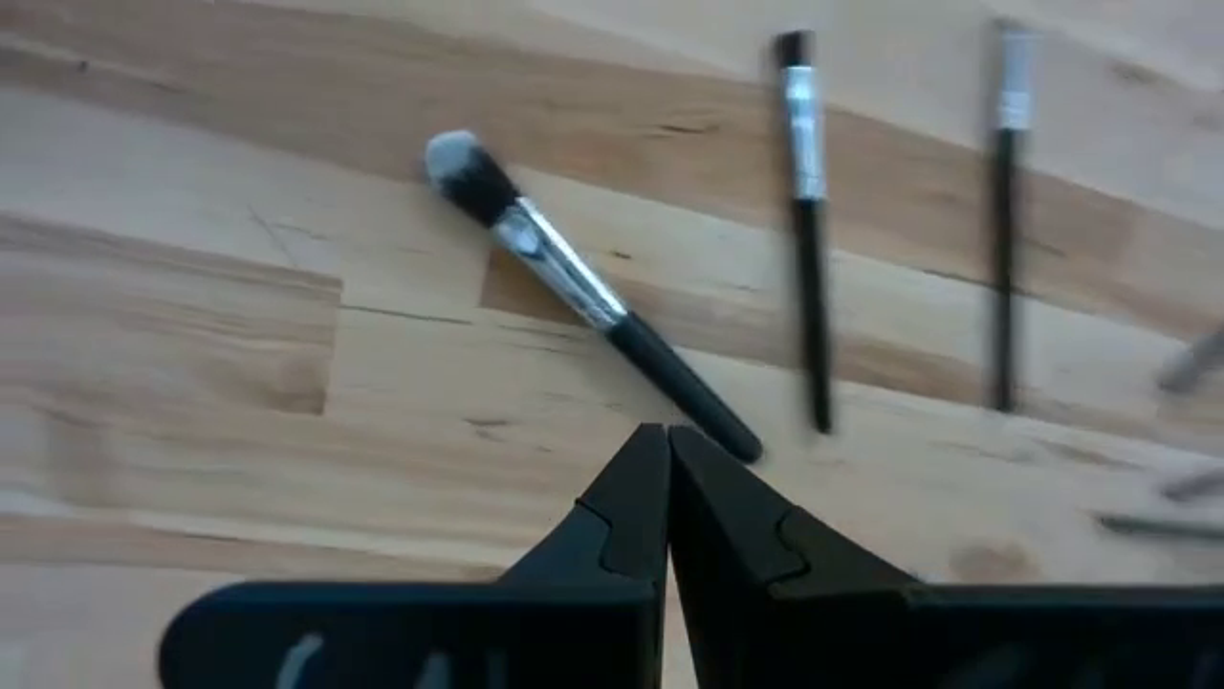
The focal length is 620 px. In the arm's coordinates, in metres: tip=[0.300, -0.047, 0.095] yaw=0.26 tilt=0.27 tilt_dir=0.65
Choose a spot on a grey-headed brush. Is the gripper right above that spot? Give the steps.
Grey-headed brush: at (572, 288)
Spot straight below the gripper: (574, 338)
Offset right in the image ≈ 0.000 m
Offset up in the image ≈ 0.018 m
Image right, in the arm's axes = (cos(yaw), sin(yaw)) = (cos(0.26), sin(0.26)) = (0.966, 0.257)
Image up, in the arm's axes = (-sin(yaw), cos(yaw)) = (-0.257, 0.966)
Move = offset right · image right + offset up · image up = 0.000 · (0.966, 0.257) + 0.018 · (-0.257, 0.966) = (-0.005, 0.017) m
Goal = tip + move = (0.300, -0.047) + (-0.005, 0.017) = (0.295, -0.030) m
Distance to move = √((-0.005)² + 0.017²) = 0.018 m
Lined up (within 0.02 m)? 0.018 < 0.02, so yes
